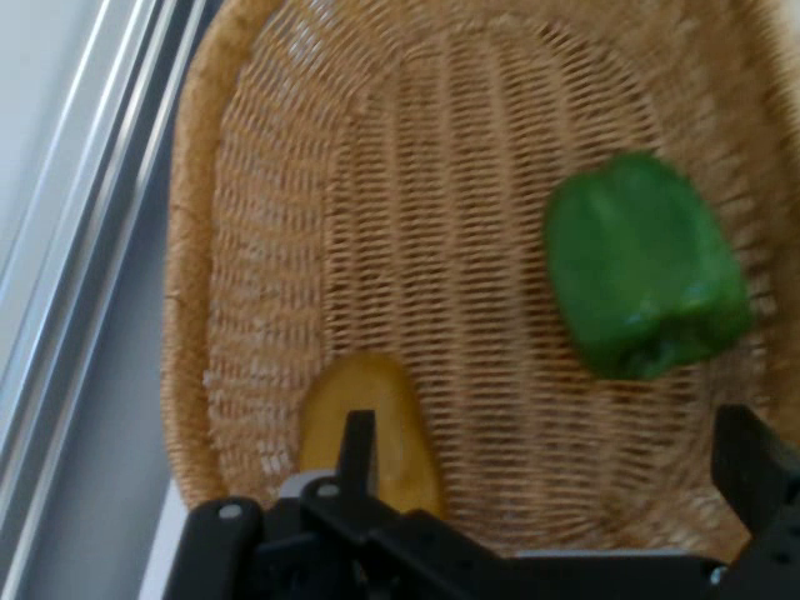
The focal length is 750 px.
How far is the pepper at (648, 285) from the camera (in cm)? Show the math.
Physical span ~ 8.2 cm
Edges: (600, 168), (681, 364)
Span in the image = sqrt((681 - 600)**2 + (364 - 168)**2) = 212 px
Depth = focal length * physical span / span in the image = 750 * 8.2 / 212 = 29.0 cm
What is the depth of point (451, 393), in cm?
35.2
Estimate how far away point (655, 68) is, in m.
0.36
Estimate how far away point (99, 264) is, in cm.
51.6
